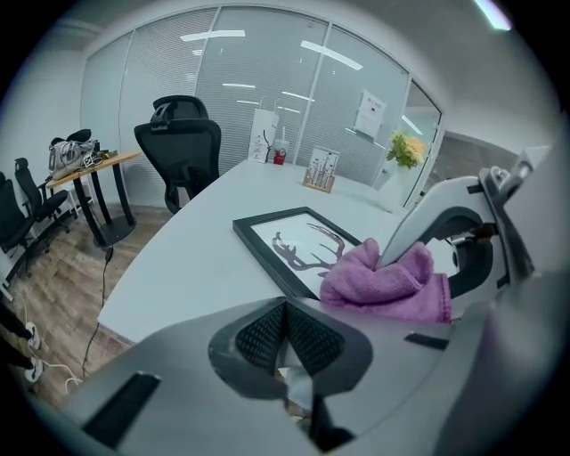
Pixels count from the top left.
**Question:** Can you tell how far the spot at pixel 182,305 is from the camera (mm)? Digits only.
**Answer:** 87

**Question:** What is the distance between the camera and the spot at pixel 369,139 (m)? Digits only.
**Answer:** 1.204

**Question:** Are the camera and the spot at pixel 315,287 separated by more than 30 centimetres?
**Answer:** No.

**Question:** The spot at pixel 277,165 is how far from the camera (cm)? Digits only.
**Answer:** 73.4

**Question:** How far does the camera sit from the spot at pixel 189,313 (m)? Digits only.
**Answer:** 0.085

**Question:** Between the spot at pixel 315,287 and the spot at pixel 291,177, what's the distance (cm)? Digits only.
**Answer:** 48.5

